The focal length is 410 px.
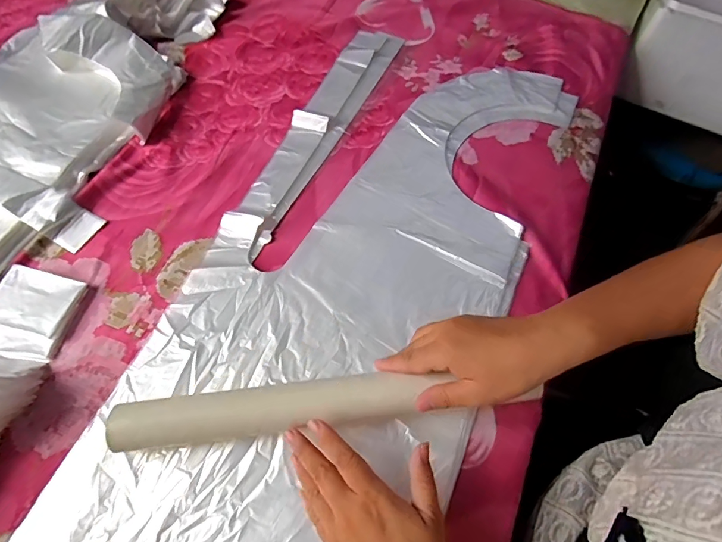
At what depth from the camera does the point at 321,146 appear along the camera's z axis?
51.8cm

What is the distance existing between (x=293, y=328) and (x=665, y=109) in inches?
27.68

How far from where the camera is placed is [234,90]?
572 millimetres

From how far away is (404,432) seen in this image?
1.193ft

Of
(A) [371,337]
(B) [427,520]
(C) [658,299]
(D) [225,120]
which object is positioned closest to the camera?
(B) [427,520]

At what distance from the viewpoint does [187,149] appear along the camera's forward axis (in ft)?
1.722

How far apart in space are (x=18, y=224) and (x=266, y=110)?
0.309 m

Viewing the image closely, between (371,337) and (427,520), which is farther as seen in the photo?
(371,337)

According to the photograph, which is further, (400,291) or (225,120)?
(225,120)

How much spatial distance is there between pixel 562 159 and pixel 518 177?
67mm

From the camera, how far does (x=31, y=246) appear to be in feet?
1.504

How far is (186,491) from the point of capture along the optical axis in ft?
1.141

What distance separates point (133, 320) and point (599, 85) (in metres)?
0.649

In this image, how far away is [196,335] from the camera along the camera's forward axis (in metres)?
0.409

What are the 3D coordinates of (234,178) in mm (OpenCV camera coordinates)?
(-152, -110, 499)

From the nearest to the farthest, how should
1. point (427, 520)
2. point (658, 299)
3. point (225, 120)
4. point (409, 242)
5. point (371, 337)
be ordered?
point (427, 520), point (658, 299), point (371, 337), point (409, 242), point (225, 120)

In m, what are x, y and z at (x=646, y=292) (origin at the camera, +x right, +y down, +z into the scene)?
(0.232, 0.017, 0.325)

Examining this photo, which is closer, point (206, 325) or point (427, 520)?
point (427, 520)

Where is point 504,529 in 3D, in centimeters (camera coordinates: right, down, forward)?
(11.7, 21.0, 32.9)

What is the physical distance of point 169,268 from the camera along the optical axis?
0.448m

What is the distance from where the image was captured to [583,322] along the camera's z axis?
29.9 cm

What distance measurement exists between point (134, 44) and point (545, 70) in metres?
0.559

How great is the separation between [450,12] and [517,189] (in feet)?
1.113
